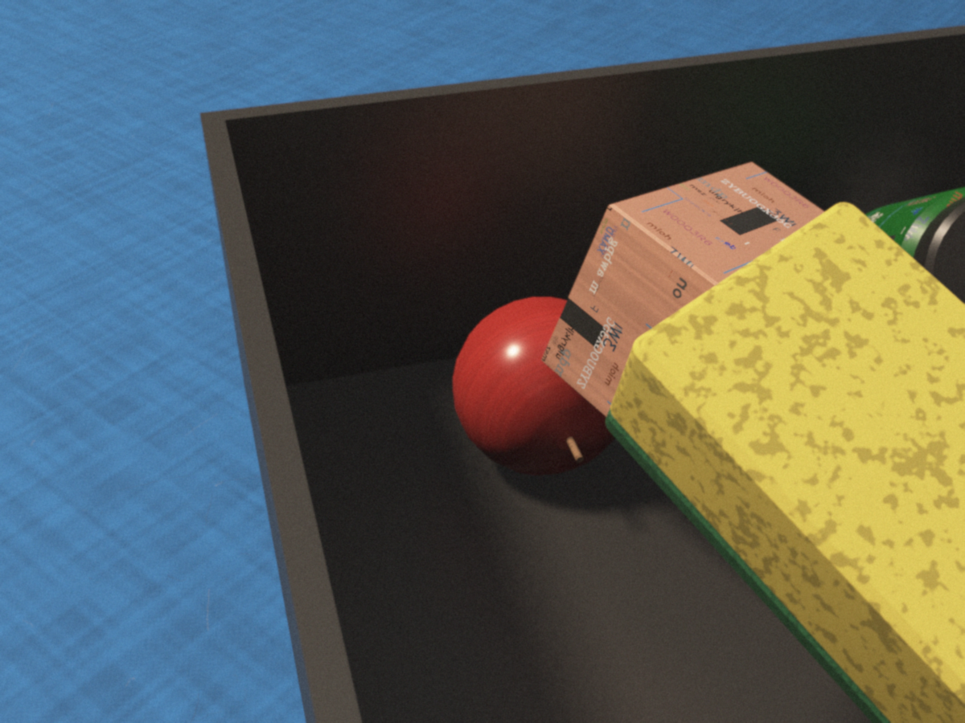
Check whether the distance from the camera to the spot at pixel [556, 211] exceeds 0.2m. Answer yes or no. yes
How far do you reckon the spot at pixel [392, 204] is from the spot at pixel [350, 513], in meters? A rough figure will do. 0.11
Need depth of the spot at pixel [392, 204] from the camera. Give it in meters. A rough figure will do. 0.41
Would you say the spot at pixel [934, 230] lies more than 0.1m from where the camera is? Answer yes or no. yes
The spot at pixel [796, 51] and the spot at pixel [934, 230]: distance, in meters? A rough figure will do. 0.10
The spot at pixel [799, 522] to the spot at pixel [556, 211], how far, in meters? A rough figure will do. 0.23
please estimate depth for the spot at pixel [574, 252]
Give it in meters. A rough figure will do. 0.45
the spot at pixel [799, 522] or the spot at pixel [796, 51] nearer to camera spot at pixel [799, 522]
